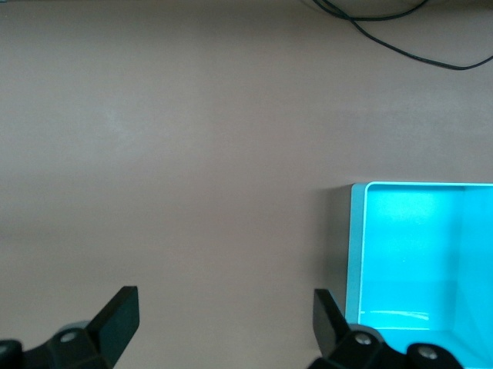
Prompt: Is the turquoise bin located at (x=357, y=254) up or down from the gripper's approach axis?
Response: Down

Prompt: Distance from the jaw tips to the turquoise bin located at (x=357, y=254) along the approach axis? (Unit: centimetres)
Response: Around 34.7 cm

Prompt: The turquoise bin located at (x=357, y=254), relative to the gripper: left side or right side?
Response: Right

